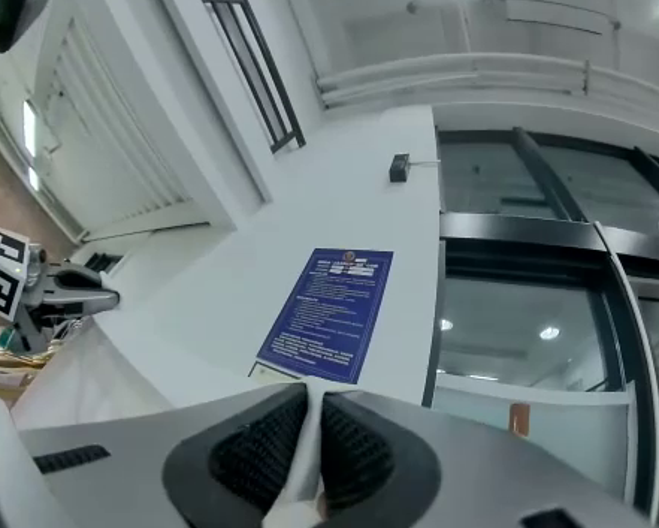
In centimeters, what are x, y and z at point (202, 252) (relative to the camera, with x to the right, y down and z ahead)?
(-72.5, -7.3, 117.8)

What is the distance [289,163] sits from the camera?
179.3cm

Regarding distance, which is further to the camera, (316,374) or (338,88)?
(338,88)

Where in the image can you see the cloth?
(292, 491)

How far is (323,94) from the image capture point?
2.54 m

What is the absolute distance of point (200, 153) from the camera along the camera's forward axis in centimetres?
98.0

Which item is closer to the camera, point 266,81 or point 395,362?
point 395,362

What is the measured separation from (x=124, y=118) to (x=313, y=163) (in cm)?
149.2

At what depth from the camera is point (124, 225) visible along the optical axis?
224.9 cm

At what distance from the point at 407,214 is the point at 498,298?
0.60 metres

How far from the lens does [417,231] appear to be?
78.5cm

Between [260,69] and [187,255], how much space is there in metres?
1.60

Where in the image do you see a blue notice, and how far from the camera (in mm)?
(329, 313), 636 mm

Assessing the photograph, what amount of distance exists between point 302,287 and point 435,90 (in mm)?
2800

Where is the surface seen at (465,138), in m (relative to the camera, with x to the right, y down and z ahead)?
(1.535, -1.401, 2.187)

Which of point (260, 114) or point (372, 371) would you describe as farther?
point (260, 114)

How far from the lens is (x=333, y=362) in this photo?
52.9 centimetres

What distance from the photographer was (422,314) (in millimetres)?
562

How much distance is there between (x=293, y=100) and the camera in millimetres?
2089
